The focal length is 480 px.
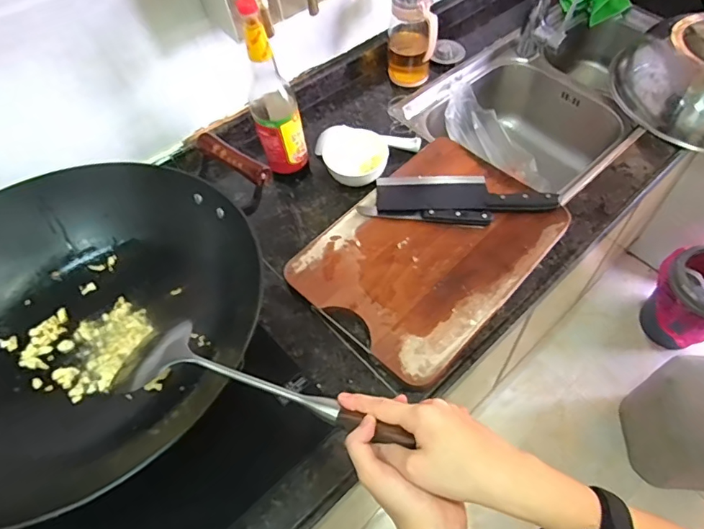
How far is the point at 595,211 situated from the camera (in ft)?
2.595

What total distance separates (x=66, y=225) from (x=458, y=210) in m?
0.542

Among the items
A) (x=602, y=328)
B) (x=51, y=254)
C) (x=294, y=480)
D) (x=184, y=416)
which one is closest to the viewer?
(x=184, y=416)

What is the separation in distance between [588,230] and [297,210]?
48.8cm

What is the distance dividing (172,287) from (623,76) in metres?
1.011

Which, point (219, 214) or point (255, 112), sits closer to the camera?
point (219, 214)

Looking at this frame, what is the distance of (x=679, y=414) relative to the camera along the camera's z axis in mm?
1060

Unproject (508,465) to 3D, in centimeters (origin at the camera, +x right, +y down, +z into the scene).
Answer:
(11.7, 14.9, 34.2)

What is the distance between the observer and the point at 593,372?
141.5 cm

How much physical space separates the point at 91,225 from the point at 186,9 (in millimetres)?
335

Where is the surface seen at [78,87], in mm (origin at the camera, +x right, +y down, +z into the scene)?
(-357, -235, 690)

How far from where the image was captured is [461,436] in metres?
0.357

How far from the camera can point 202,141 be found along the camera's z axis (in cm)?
63.0

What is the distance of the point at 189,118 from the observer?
2.741 ft

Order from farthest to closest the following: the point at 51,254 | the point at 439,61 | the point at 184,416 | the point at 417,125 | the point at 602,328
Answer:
the point at 602,328
the point at 439,61
the point at 417,125
the point at 51,254
the point at 184,416

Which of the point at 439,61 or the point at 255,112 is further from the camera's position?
the point at 439,61

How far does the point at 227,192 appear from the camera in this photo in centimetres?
85.2

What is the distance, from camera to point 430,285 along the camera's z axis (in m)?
0.692

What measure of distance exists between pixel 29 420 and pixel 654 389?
49.50 inches

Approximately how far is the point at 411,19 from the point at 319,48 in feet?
0.597

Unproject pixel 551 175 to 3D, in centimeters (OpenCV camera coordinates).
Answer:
(49.5, -22.0, 112.7)

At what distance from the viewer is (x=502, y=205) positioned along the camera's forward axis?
0.742m

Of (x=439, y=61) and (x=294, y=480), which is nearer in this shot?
(x=294, y=480)
